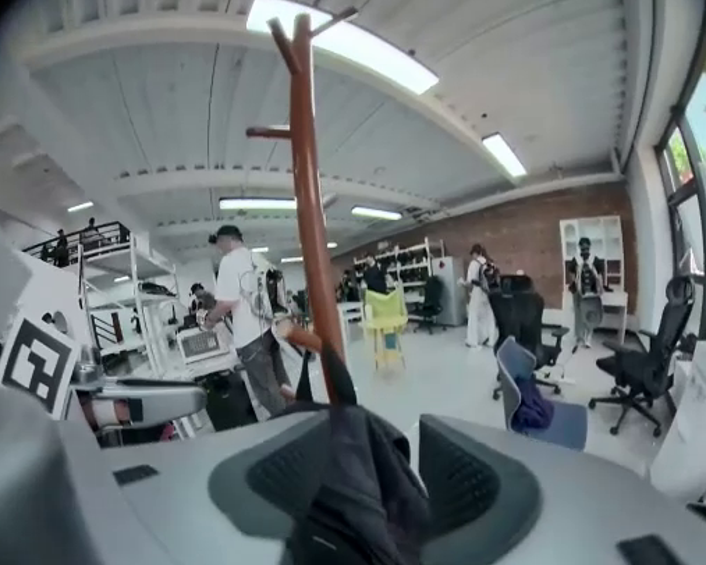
How far away does the spot at pixel column 510, row 312 sit from the point where this was shot, in meters? Leave out the unit.
1.43
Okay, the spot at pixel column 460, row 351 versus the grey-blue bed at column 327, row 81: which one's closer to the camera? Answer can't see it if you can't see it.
can't see it
